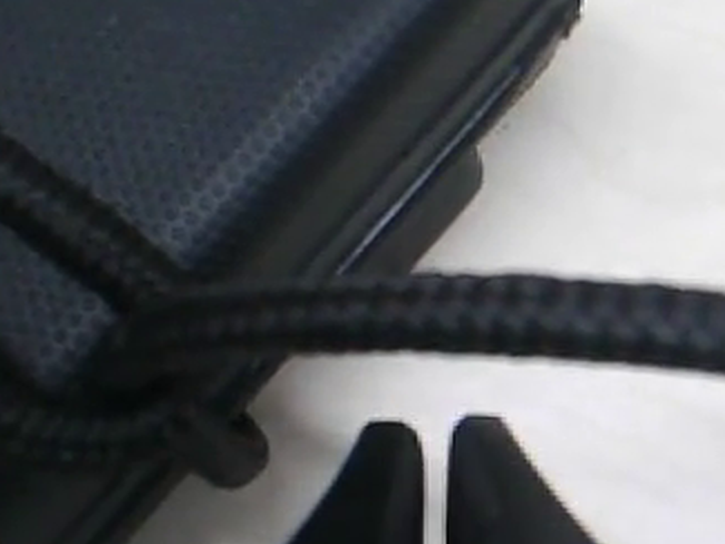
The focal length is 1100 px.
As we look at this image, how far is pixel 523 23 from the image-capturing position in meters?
0.130

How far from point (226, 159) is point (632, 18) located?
0.103 meters

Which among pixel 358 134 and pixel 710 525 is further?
pixel 710 525

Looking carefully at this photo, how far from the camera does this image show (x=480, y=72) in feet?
0.428

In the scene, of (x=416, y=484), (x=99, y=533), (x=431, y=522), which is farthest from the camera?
(x=431, y=522)

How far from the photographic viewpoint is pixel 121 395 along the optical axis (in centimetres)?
11.3

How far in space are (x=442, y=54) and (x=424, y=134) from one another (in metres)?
0.011

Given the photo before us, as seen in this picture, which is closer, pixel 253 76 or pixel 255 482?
pixel 253 76

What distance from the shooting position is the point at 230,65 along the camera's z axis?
11.9cm

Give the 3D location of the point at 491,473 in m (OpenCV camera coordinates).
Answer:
(0.012, 0.019, 0.102)

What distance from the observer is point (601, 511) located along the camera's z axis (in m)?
0.170

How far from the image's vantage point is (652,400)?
0.174 m

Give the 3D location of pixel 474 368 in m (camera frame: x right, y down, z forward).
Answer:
(0.018, 0.016, 0.178)

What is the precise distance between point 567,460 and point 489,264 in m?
0.034

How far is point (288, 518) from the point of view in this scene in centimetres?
17.5

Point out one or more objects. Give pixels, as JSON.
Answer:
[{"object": "black cord", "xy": [645, 328]}]

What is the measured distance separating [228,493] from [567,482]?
2.11 inches

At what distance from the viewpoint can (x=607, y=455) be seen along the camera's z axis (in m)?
0.172
